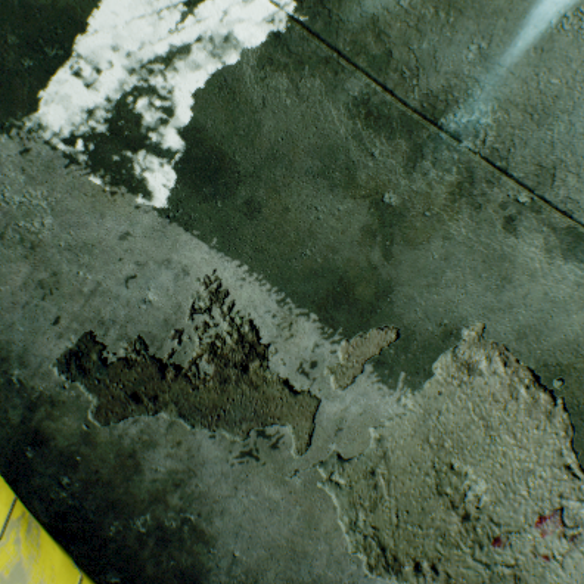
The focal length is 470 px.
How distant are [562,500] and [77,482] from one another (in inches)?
79.0

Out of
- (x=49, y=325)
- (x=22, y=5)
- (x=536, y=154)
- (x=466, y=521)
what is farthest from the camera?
(x=466, y=521)

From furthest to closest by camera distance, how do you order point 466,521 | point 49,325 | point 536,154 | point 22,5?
point 466,521 > point 49,325 > point 536,154 > point 22,5

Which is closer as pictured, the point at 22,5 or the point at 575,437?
the point at 22,5

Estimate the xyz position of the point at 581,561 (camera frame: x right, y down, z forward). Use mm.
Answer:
(1057, 970, 2030)

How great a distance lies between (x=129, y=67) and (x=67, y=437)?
1.62 metres

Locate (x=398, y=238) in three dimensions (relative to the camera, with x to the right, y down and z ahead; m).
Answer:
(0.42, -0.23, 1.95)

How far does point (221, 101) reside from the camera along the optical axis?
1.74 meters

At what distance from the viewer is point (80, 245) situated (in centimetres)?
188

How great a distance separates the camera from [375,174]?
6.17 ft

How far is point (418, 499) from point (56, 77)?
221cm

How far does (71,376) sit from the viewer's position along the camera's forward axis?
6.71ft

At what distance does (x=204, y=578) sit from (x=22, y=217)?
1.79 m

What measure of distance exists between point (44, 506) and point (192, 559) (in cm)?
71

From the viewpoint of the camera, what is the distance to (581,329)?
1.93 meters

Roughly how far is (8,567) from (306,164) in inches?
69.0

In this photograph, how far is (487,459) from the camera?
6.82ft

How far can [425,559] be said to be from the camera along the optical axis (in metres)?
2.17

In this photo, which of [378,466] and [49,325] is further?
[378,466]

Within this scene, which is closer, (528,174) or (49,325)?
(528,174)

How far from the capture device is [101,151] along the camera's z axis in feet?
5.73

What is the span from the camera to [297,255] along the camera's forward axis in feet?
6.52

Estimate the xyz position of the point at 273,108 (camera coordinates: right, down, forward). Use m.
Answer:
(-0.08, -0.72, 1.76)
